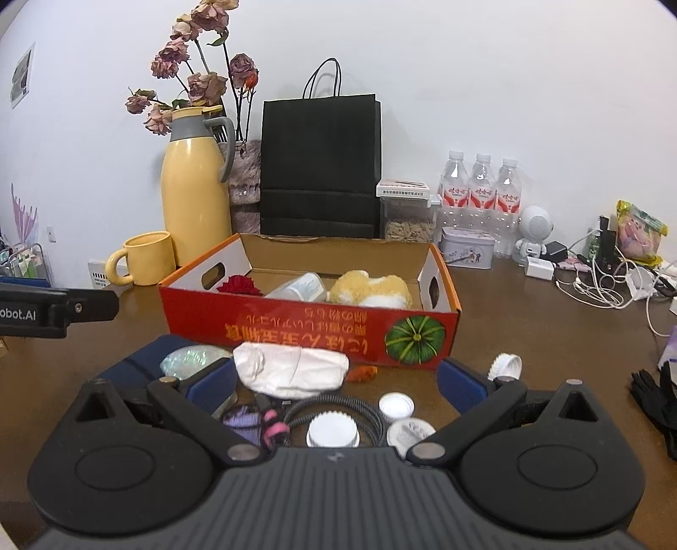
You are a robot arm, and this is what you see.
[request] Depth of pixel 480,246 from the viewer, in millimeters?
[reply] 570
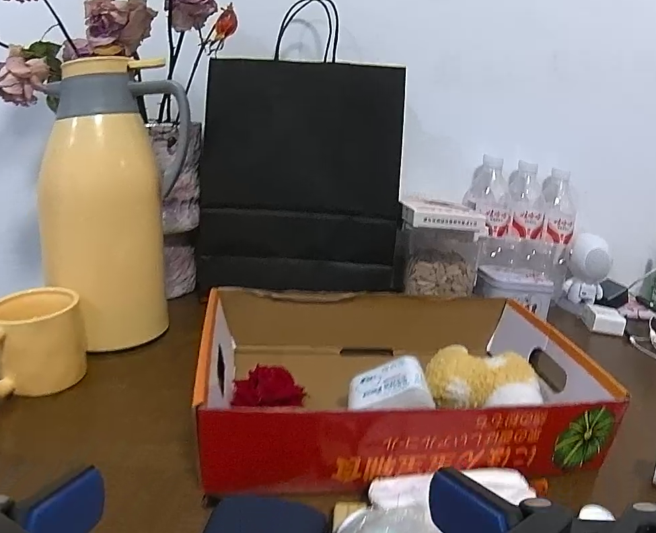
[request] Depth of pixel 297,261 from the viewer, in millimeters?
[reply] 655
